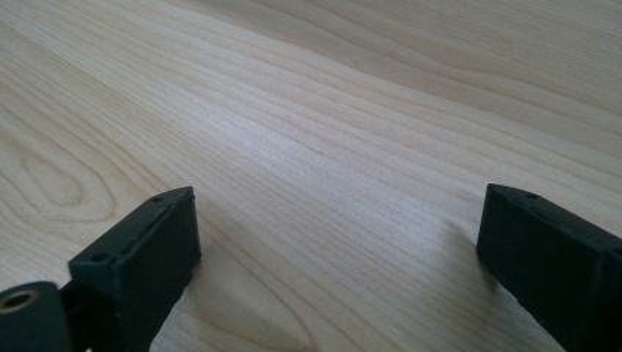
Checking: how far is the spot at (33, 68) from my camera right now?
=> The depth is 0.136m.
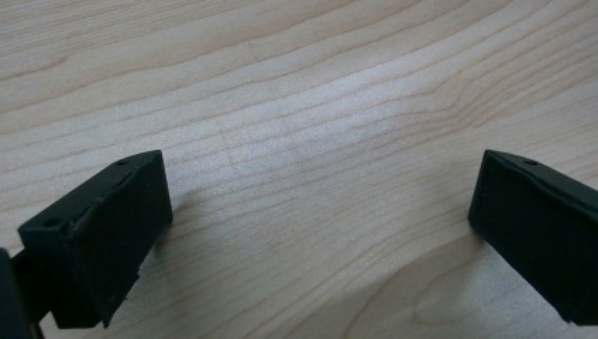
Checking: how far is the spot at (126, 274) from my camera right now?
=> The depth is 0.066m.
